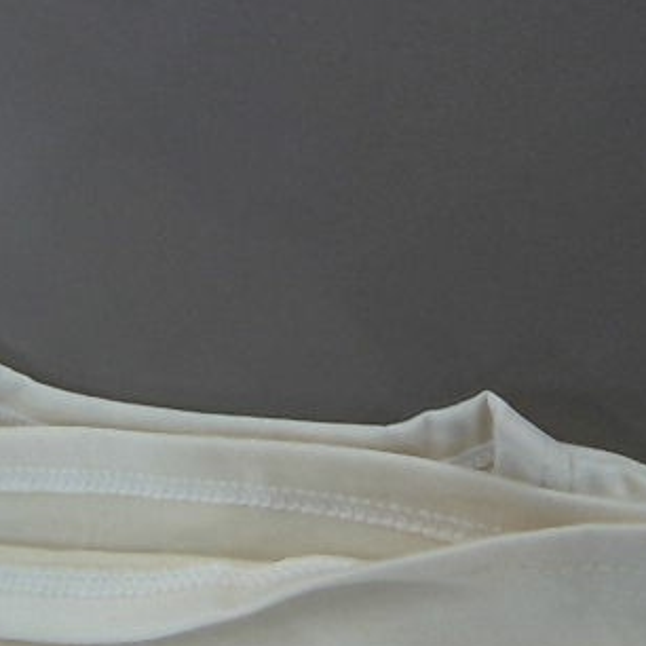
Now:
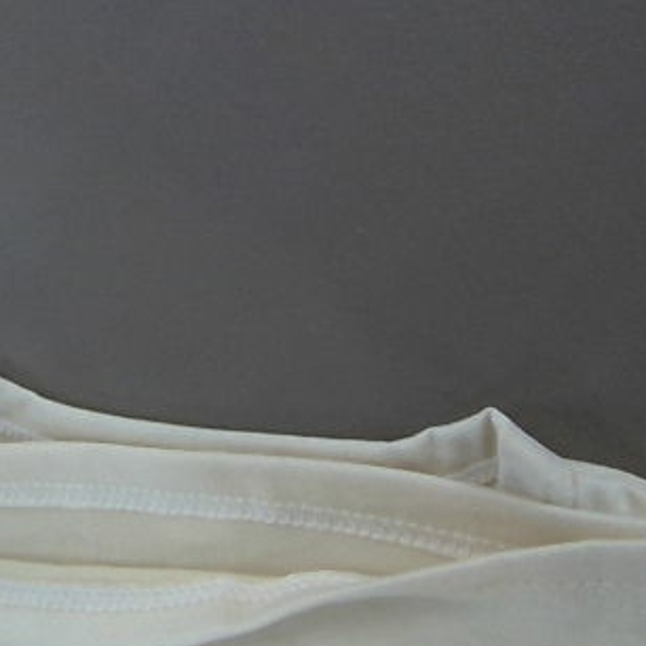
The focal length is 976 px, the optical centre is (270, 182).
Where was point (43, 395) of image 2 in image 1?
[38, 380]
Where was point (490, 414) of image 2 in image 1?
[487, 398]
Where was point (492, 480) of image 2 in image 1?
[489, 464]
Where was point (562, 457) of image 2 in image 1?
[559, 440]
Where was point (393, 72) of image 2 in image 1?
[391, 54]
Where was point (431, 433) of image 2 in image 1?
[428, 417]
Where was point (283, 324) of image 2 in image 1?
[280, 307]
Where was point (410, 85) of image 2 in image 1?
[408, 67]
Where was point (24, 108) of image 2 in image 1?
[19, 91]
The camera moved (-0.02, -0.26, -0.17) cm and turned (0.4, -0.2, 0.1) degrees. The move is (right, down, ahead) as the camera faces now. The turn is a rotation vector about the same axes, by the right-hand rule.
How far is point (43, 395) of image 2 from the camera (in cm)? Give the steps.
Match in image 1: (38, 380)
Lens distortion: small
With the camera's turn undone = (38, 380) rotated by (-0.4, 0.2, -0.1) degrees = (42, 387)
Shift in y = 387 - 395 = -8 px, too small to triangulate
Estimated depth ~ 28.1 cm
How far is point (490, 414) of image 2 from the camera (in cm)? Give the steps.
Match in image 1: (487, 398)
Lens distortion: small
With the camera's turn undone = (487, 398) rotated by (-0.4, 0.2, -0.1) degrees = (491, 405)
Shift in y = 405 - 414 = -9 px, too small to triangulate
Estimated depth ~ 23.5 cm
